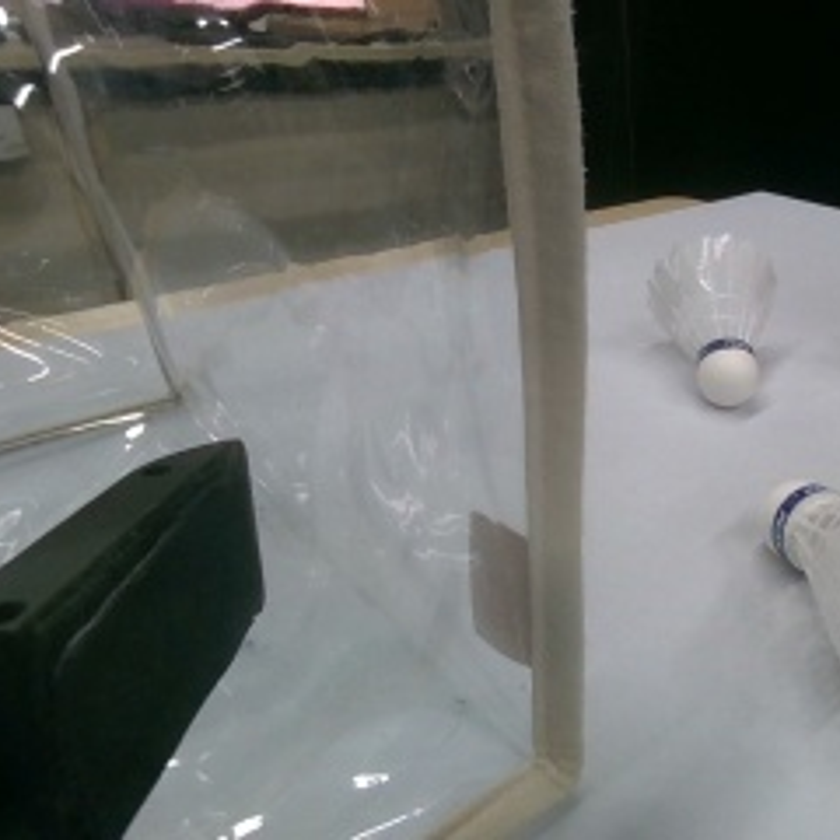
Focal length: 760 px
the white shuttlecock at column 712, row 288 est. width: 5.2 centimeters
